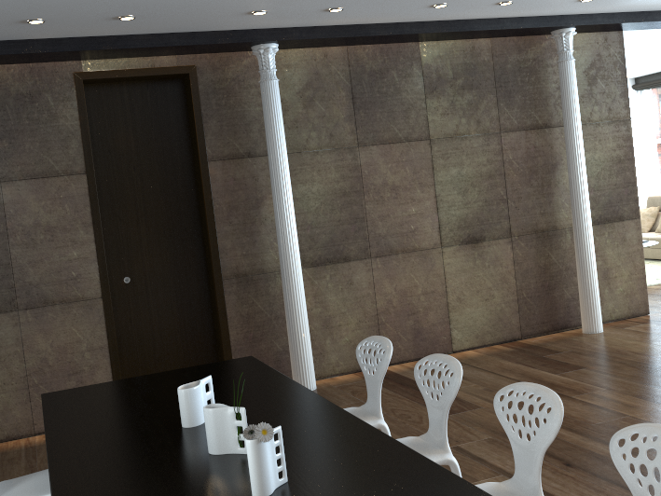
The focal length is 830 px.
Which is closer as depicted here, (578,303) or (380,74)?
(380,74)

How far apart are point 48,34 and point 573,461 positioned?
453cm

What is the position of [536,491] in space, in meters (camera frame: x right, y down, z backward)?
(0.76, 0.90, -3.08)

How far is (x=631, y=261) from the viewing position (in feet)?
27.7

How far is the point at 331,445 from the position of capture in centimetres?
304

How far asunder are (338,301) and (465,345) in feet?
4.44

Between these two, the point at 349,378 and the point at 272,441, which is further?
the point at 349,378

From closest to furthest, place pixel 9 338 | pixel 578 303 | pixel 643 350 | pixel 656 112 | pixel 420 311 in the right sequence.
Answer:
pixel 9 338, pixel 643 350, pixel 420 311, pixel 578 303, pixel 656 112

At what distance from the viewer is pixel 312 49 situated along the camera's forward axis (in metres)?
7.19

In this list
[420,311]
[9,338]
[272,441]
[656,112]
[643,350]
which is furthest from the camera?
[656,112]

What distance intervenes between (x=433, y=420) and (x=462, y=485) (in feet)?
4.43

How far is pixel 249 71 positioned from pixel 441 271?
99.7 inches

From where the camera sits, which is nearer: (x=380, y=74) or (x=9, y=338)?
(x=9, y=338)

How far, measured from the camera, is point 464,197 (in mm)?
7759

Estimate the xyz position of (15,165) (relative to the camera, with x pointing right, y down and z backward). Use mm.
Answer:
(-2446, -640, -6372)

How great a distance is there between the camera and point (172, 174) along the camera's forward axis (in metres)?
7.03

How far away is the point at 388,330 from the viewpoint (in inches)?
296

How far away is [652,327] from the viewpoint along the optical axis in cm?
791

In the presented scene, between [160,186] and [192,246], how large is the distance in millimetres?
584

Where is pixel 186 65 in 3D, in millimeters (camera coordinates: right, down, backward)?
(-1190, -1511, -6812)

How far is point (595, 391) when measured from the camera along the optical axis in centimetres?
599

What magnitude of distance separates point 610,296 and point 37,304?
17.9ft

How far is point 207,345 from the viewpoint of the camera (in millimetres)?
7181
